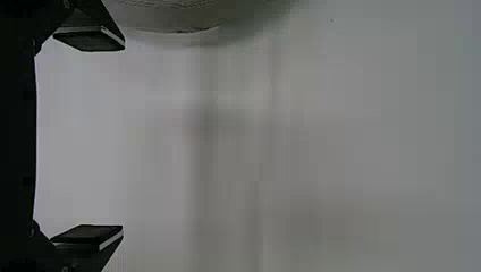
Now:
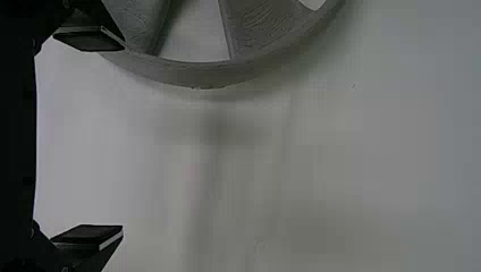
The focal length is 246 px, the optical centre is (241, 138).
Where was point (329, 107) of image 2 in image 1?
[309, 41]
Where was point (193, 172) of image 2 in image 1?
[188, 118]
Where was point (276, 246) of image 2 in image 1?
[277, 178]
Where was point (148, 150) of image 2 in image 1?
[141, 101]
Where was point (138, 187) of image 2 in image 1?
[137, 138]
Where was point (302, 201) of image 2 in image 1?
[295, 132]
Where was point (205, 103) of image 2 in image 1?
[191, 50]
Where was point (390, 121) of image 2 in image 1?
[368, 49]
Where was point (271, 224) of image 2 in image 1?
[270, 158]
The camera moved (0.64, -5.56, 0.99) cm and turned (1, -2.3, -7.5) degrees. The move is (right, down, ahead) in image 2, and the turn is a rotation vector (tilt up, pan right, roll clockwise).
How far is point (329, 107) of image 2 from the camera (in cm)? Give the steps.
In image 1: (309, 41)
Lens distortion: small
With the camera's turn undone = (309, 41) rotated by (-1, 2.3, 7.5) degrees = (331, 55)
Parallax in y = 55 − 107 = -52 px
Pixels from centre = 55 − 138 = -83 px
Depth = (focal length × move down − pixels from centre × move ahead) ÷ parallax = (246 × (-5.56) − (-83) × 0.99) ÷ (-52) = (-1367.76 − (-82.17)) ÷ (-52) = -1285.59 ÷ (-52) = 24.7 cm
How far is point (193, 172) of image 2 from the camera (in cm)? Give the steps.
In image 1: (188, 118)
Lens distortion: small
With the camera's turn undone = (188, 118) rotated by (-1, 2.3, 7.5) degrees = (201, 116)
Parallax in y = 116 − 172 = -56 px
Pixels from centre = 116 − 138 = -22 px
Depth = (focal length × move down − pixels from centre × move ahead) ÷ parallax = (246 × (-5.56) − (-22) × 0.99) ÷ (-56) = (-1367.76 − (-21.78)) ÷ (-56) = -1345.98 ÷ (-56) = 24.0 cm
